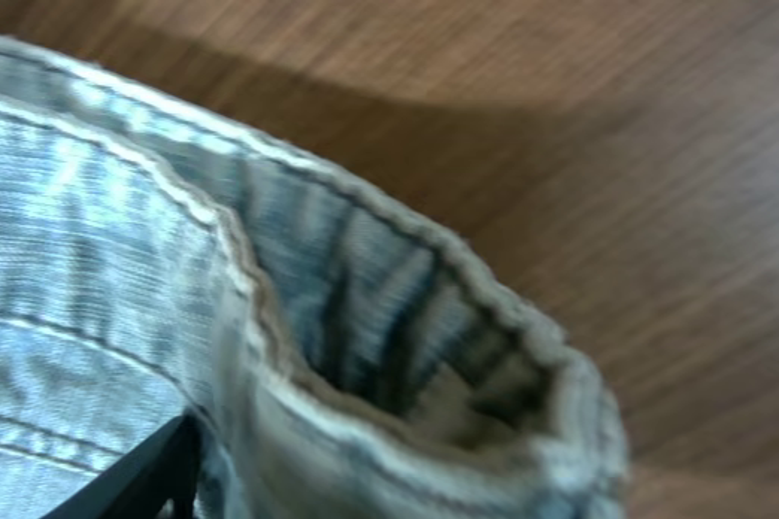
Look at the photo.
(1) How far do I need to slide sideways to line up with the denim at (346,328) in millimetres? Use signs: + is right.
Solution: +4
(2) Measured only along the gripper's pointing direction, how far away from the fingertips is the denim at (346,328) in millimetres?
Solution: 13
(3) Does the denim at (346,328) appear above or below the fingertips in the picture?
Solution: above
